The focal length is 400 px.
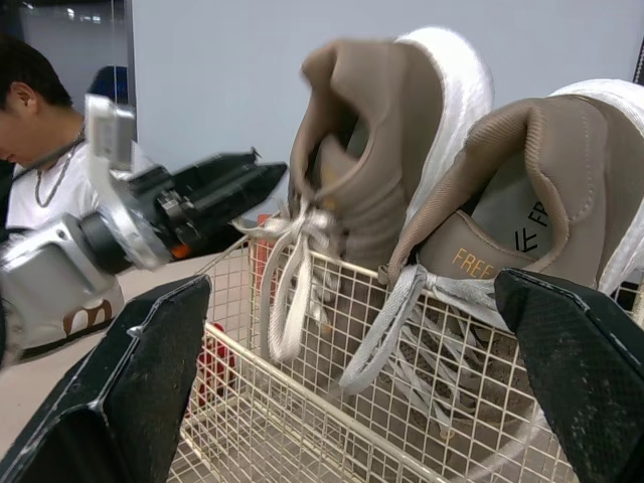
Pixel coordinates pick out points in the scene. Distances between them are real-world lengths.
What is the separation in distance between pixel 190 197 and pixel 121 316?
17.8 centimetres

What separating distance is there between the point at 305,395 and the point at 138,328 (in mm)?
142

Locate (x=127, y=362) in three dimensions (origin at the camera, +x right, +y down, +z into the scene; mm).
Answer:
(-31, 19, 61)

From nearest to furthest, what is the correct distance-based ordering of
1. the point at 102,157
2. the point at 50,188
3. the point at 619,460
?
1. the point at 619,460
2. the point at 102,157
3. the point at 50,188

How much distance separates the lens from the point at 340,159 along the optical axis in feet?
0.767

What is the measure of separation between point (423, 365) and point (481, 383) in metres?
0.034

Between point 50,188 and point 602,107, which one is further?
point 50,188

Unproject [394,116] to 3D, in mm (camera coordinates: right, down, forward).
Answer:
(39, -69, 210)

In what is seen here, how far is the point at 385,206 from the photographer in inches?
8.76

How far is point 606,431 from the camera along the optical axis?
2.52 inches

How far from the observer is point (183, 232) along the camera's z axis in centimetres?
23.6

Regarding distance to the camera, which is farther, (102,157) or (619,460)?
(102,157)

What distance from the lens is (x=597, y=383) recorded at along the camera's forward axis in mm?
66

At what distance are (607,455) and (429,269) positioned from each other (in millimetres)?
132

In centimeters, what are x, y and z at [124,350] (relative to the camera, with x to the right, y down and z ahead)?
(-3.2, 1.7, 6.3)

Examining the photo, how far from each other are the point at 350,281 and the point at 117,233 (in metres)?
0.141

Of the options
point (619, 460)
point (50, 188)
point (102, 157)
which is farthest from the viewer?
point (50, 188)

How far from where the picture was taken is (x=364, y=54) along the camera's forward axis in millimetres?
201

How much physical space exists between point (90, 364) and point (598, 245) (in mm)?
169

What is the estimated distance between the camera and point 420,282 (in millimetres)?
191

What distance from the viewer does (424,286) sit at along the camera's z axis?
19.3 centimetres

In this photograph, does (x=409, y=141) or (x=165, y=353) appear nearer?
(x=165, y=353)

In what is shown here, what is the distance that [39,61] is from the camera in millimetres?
852
